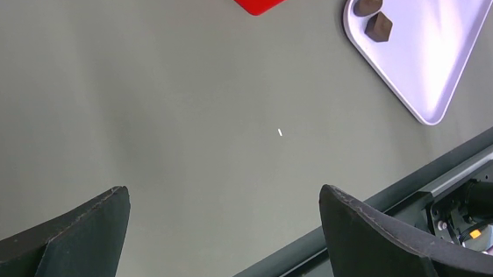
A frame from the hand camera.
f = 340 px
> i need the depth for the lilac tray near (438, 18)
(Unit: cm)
About 48.4 cm from the camera.
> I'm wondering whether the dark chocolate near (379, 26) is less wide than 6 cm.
Yes
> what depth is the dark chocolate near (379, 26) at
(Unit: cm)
Roughly 40.2 cm from the viewpoint.
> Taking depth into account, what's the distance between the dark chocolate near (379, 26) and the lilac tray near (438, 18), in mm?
That's roughly 154 mm.
